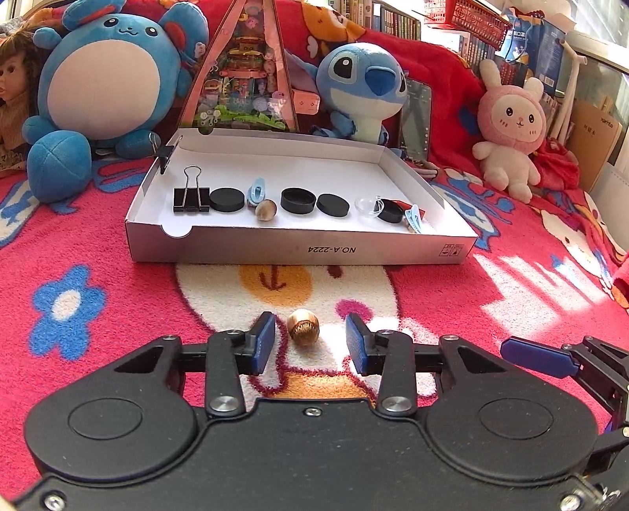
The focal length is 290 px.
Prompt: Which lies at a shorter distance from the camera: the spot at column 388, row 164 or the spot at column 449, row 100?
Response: the spot at column 388, row 164

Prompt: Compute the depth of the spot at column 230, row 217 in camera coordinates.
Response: 9.8 inches

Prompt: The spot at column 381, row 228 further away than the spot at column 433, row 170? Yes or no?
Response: no

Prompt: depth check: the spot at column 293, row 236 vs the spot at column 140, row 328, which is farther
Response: the spot at column 293, row 236

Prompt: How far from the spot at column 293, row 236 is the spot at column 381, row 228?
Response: 4.9 inches

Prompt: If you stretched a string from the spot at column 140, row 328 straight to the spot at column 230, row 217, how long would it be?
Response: 5.0 inches

